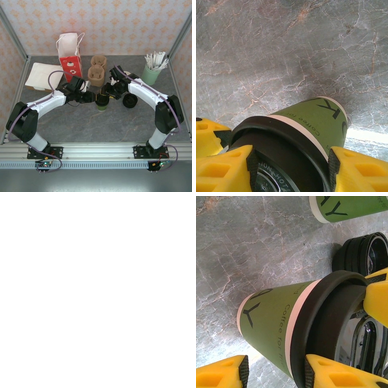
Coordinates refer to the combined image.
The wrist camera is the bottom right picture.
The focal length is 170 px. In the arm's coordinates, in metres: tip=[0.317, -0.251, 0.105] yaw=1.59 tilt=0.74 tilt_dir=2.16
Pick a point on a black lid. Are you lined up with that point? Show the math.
Black lid: pixel (322, 321)
Spot straight below the gripper: (216, 328)
Offset right in the picture ≈ 0.020 m
Offset up in the picture ≈ 0.023 m
Picture right, in the arm's axes = (cos(yaw), sin(yaw)) = (cos(1.59), sin(1.59)) = (-0.019, 1.000)
Picture up, in the arm's axes = (-sin(yaw), cos(yaw)) = (-1.000, -0.019)
Move = offset right × picture right + offset up × picture up = 0.020 × (-0.019, 1.000) + 0.023 × (-1.000, -0.019) = (-0.023, 0.020) m
Target = tip + move = (0.317, -0.251) + (-0.023, 0.020) = (0.294, -0.231) m
Length of the move = √((-0.023)² + 0.020²) = 0.030 m
Lined up (within 0.02 m)? 0.030 ≥ 0.02, so no
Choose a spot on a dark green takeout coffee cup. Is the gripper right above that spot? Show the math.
Dark green takeout coffee cup: pixel (266, 325)
Spot straight below the gripper: (216, 328)
Offset right in the picture ≈ 0.012 m
Offset up in the picture ≈ 0.015 m
Picture right, in the arm's axes = (cos(yaw), sin(yaw)) = (cos(1.59), sin(1.59)) = (-0.019, 1.000)
Picture up, in the arm's axes = (-sin(yaw), cos(yaw)) = (-1.000, -0.019)
Move = offset right × picture right + offset up × picture up = 0.012 × (-0.019, 1.000) + 0.015 × (-1.000, -0.019) = (-0.015, 0.012) m
Target = tip + move = (0.317, -0.251) + (-0.015, 0.012) = (0.302, -0.239) m
Length of the move = √((-0.015)² + 0.012²) = 0.019 m
Lined up (within 0.02 m)? 0.019 < 0.02, so yes
